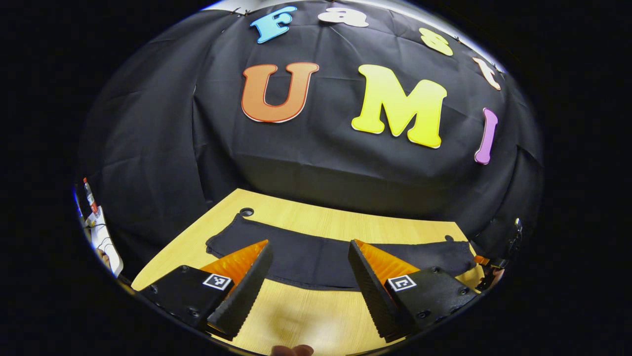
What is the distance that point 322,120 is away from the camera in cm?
49.7

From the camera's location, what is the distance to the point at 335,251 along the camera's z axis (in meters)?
0.383

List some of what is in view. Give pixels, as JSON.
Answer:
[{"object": "pale yellow wood-grain table", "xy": [316, 316]}]

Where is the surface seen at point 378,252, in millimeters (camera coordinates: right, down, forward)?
(52, 67, 110)

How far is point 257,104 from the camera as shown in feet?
1.669

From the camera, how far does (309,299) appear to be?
0.777 ft

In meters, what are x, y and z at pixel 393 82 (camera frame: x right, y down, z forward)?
(0.264, -0.375, 0.387)

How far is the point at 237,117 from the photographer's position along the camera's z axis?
0.536m

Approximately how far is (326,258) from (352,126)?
45.6 centimetres

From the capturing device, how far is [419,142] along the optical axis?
0.451m

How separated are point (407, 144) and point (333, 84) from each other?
343mm

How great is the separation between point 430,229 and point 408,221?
117 mm

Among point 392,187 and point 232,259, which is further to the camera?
point 392,187

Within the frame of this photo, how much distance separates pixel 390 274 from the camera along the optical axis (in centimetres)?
7.8

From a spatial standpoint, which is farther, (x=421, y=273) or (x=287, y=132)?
(x=287, y=132)

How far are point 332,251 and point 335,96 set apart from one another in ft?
1.773

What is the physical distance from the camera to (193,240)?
1.055 feet

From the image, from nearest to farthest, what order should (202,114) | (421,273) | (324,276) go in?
1. (421,273)
2. (324,276)
3. (202,114)
